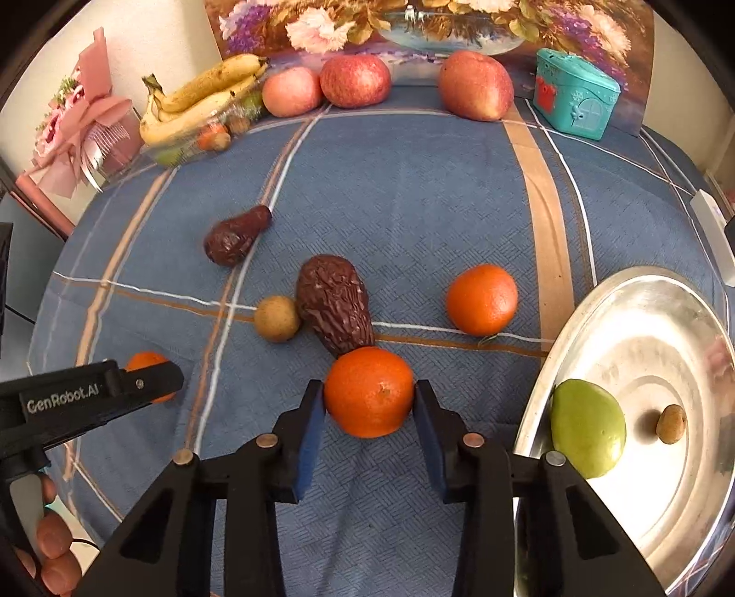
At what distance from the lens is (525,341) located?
0.132 m

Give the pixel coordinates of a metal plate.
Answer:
(653, 299)

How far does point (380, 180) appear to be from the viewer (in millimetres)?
187

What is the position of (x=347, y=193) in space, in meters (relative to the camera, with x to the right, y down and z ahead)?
(-0.014, -0.087, 0.188)

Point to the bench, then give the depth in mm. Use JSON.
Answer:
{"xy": [414, 193], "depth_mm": 177}

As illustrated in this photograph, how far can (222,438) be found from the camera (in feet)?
0.457

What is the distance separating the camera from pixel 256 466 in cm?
6.5

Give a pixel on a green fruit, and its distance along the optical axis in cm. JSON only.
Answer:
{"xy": [588, 430], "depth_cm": 8.5}

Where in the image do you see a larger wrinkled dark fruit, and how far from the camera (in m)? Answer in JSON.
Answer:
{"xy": [336, 303], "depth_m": 0.132}

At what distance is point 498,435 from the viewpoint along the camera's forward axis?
11.8cm

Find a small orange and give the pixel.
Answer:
(143,361)

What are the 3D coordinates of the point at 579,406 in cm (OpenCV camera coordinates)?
(9.2, 3.9, 9.2)

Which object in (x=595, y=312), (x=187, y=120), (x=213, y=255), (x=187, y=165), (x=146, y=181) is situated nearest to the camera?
(x=595, y=312)

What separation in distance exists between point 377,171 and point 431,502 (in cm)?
21.4

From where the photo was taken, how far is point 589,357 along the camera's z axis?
4.57 inches

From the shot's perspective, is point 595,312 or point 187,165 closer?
point 595,312

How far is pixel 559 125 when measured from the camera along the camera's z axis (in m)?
0.189

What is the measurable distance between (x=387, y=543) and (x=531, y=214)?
0.691ft

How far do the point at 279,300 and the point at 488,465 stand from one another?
12.4 cm

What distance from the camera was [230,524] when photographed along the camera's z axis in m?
0.045

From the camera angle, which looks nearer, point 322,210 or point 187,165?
point 322,210

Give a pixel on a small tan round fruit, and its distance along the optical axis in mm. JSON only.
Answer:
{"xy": [277, 318], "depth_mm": 143}

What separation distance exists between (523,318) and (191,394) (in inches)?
8.13
